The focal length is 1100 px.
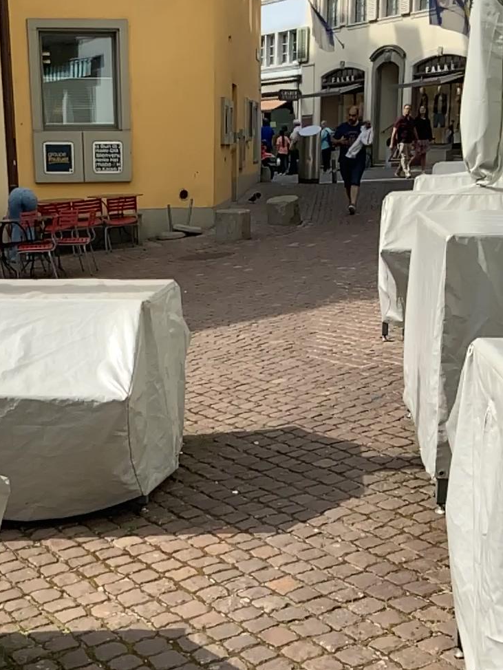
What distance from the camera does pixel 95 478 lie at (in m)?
4.25

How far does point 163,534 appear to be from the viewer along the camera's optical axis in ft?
13.8

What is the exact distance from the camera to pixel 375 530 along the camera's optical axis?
13.3ft

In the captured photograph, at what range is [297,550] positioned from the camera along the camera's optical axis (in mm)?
3918

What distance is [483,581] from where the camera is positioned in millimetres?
2438

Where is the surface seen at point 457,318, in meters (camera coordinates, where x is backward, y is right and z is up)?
(-4.11, 0.75, 0.06)

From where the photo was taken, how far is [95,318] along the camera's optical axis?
436 centimetres

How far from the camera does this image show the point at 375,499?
4388 millimetres

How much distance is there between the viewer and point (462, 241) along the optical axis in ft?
13.6

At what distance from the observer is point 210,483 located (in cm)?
470
